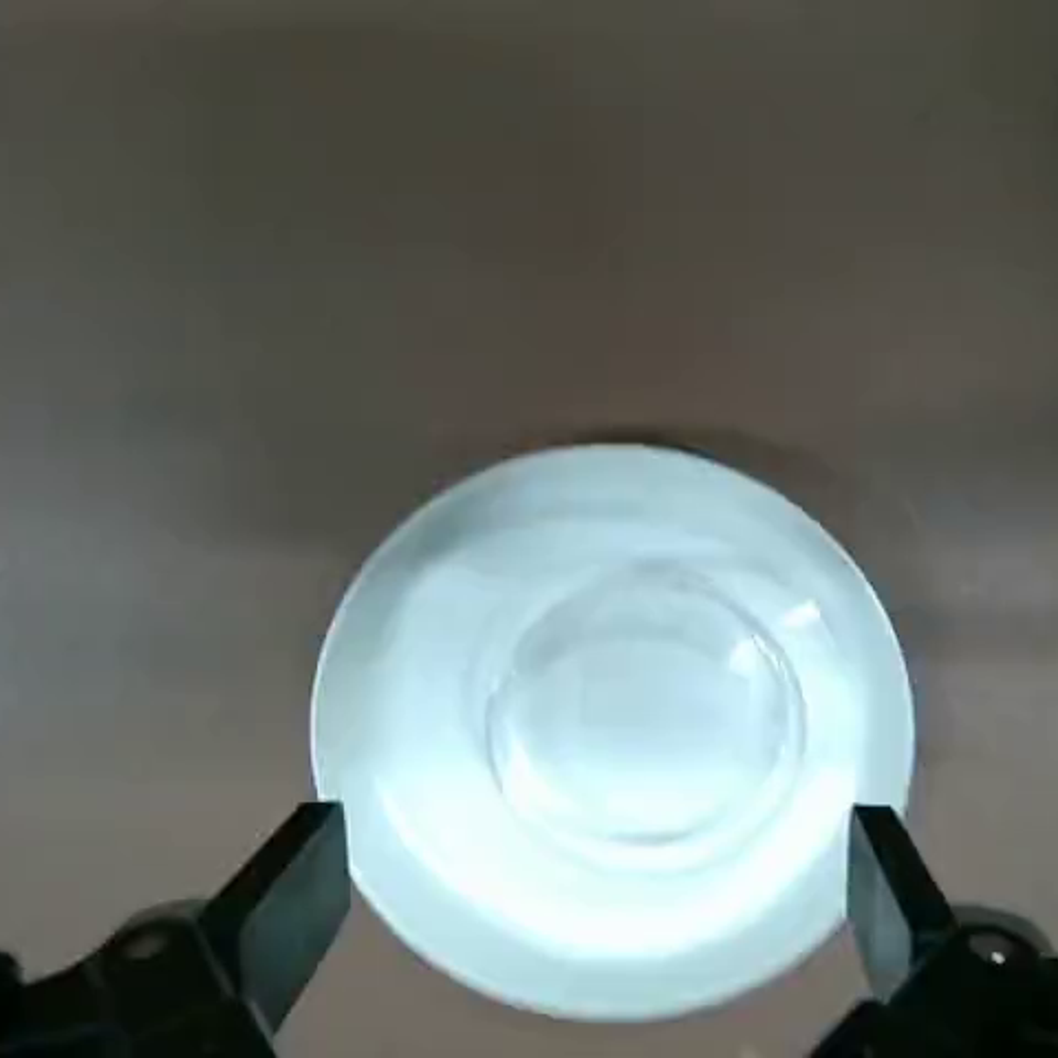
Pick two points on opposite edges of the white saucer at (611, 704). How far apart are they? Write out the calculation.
Physical size ~ 18.7 cm
Edge pixels: (470, 986), (744, 477)
Size in pixels = sqrt((744 - 470)**2 + (986 - 477)**2) = 578 px
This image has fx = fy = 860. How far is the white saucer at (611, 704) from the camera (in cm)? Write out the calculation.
Distance from the camera = focal length * physical size / size in pixels = 860 * 18.7 / 578 = 27.8 cm
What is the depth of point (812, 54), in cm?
25.1
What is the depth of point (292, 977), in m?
0.120
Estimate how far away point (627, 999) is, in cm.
28.3
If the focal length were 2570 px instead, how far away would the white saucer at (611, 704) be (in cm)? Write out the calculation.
Distance from the camera = focal length * physical size / size in pixels = 2570 * 18.7 / 578 = 83.1 cm
